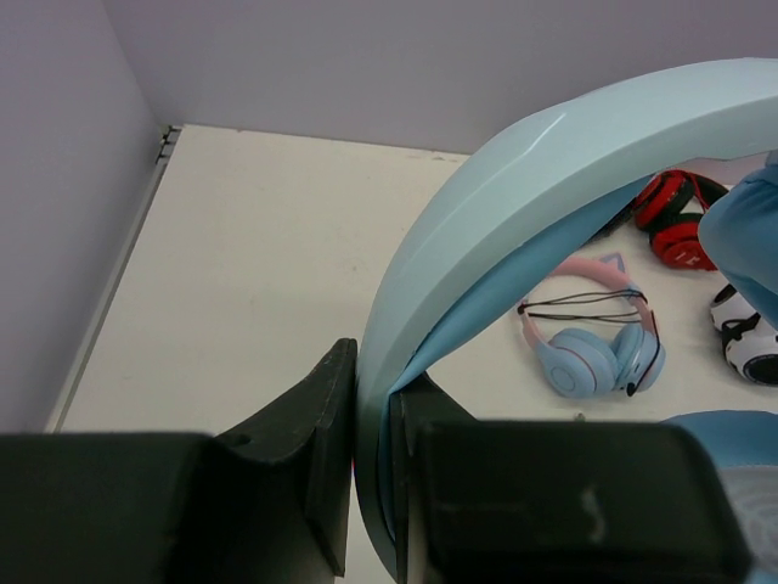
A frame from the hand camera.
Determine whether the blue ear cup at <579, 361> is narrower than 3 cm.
nope
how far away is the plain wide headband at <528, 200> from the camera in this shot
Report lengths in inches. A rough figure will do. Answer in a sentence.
The distance from the camera to the plain wide headband at <528, 200> is 3 in.
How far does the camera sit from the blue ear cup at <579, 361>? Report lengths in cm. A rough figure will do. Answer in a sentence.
From the lens, the blue ear cup at <579, 361> is about 54 cm away.
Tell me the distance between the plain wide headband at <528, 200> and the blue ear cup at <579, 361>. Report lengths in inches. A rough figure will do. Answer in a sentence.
The straight-line distance between the plain wide headband at <528, 200> and the blue ear cup at <579, 361> is 20 in.
